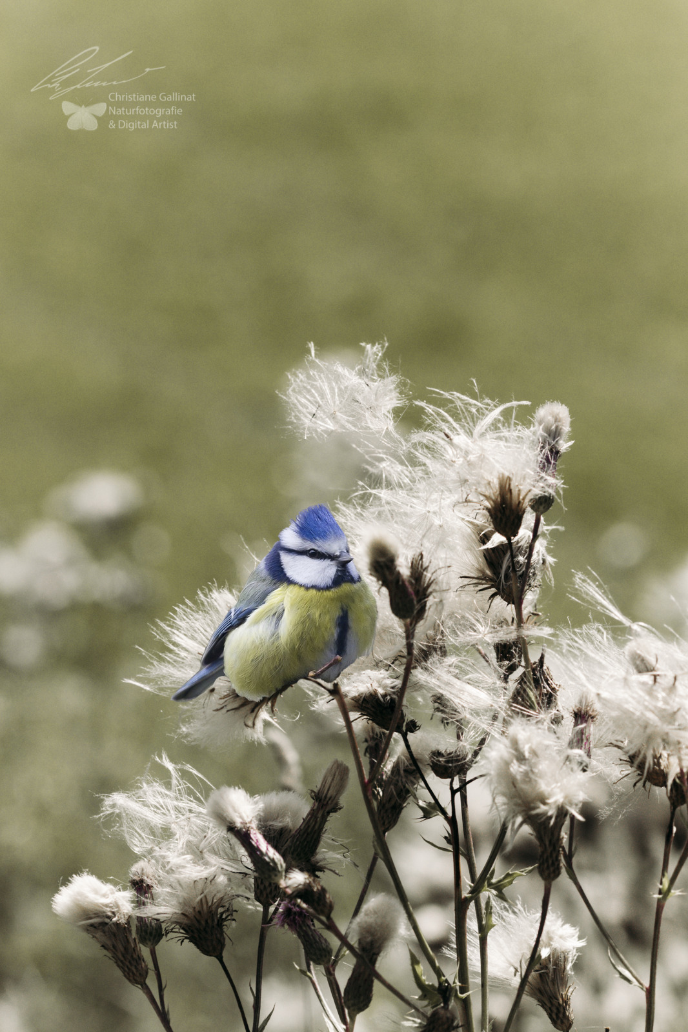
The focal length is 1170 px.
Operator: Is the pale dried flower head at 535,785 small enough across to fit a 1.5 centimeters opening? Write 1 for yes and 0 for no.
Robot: 0
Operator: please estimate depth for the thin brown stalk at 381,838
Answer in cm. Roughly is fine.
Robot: Estimated at 45 centimeters.
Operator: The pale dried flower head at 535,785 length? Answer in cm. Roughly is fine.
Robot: Probably 6 centimeters.
